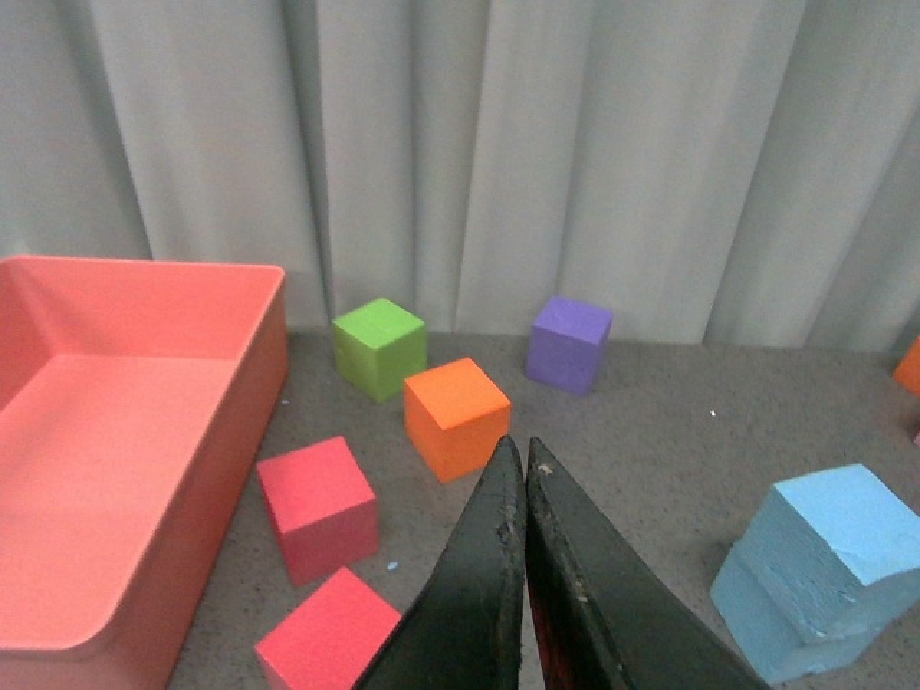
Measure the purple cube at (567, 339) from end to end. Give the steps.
Real span ≈ 8.3 cm
Endpoints: (554, 386), (579, 302)
Span in the image = √((579 - 554)² + (386 - 302)²) = 88 px
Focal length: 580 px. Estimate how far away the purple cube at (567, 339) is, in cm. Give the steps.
Depth = focal length · real span / span in the image = 580 · 8.3 / 88 = 54.7 cm
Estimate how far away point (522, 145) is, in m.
0.483
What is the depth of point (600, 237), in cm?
55.8
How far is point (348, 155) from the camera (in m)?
0.482
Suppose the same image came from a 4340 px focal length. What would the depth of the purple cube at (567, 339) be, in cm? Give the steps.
Depth = focal length · real span / span in the image = 4340 · 8.3 / 88 = 409.3 cm
